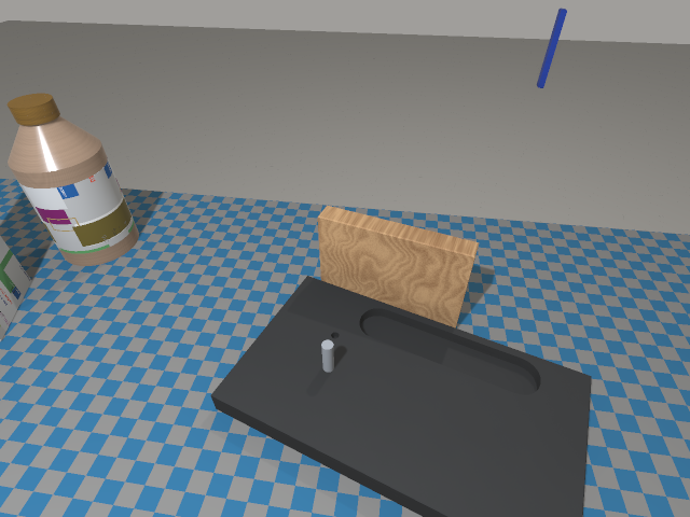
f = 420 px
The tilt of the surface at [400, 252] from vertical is 0 degrees.
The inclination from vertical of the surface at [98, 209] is 0 degrees.
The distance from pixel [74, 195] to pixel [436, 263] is 29.1 centimetres.
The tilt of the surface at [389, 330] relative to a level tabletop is 0 degrees.
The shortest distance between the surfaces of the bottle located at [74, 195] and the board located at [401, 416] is 17.9 centimetres.
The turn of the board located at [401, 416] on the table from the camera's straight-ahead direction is 64 degrees.
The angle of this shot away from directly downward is 48 degrees.
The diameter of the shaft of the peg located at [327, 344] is 0.8 centimetres.
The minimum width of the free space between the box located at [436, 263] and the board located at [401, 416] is 0.5 centimetres.
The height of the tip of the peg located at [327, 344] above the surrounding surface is 2.5 centimetres.
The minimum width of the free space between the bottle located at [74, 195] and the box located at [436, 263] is 19.3 centimetres.
